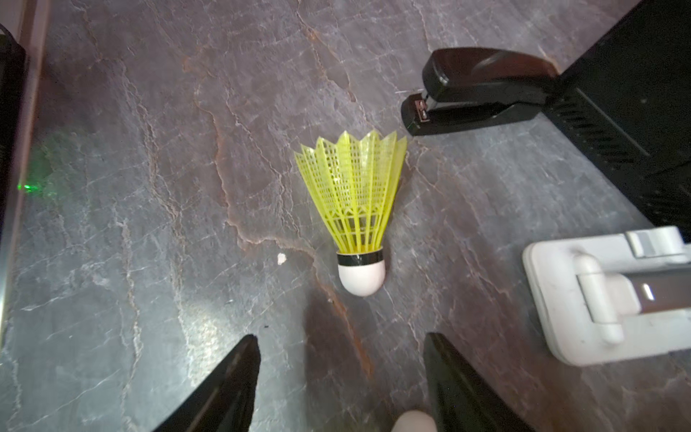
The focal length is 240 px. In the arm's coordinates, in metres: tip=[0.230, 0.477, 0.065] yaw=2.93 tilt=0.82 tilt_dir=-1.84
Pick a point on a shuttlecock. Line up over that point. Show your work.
Shuttlecock: at (353, 209)
Where the gripper would land: (337, 335)
Offset right in the picture ≈ 0.005 m
Offset up in the picture ≈ 0.056 m
Picture right, in the arm's axes = (cos(yaw), sin(yaw)) = (cos(2.93), sin(2.93)) = (-0.978, 0.210)
Picture up, in the arm's axes = (-sin(yaw), cos(yaw)) = (-0.210, -0.978)
Move = offset right × picture right + offset up × picture up = 0.005 × (-0.978, 0.210) + 0.056 × (-0.210, -0.978) = (-0.017, -0.054) m
Goal = tip + move = (0.230, 0.477) + (-0.017, -0.054) = (0.213, 0.423) m
Length of the move = √((-0.017)² + (-0.054)²) = 0.057 m
Lined up already (within 0.02 m)? 0.057 ≥ 0.02, so no
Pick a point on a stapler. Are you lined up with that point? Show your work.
Stapler: at (482, 91)
Where the gripper would land: (337, 335)
Offset right in the picture ≈ 0.088 m
Offset up in the picture ≈ 0.133 m
Picture right, in the arm's axes = (cos(yaw), sin(yaw)) = (cos(2.93), sin(2.93)) = (-0.978, 0.210)
Picture up, in the arm's axes = (-sin(yaw), cos(yaw)) = (-0.210, -0.978)
Move = offset right × picture right + offset up × picture up = 0.088 × (-0.978, 0.210) + 0.133 × (-0.210, -0.978) = (-0.114, -0.112) m
Goal = tip + move = (0.230, 0.477) + (-0.114, -0.112) = (0.116, 0.365) m
Length of the move = √((-0.114)² + (-0.112)²) = 0.160 m
Lined up (within 0.02 m)? 0.160 ≥ 0.02, so no
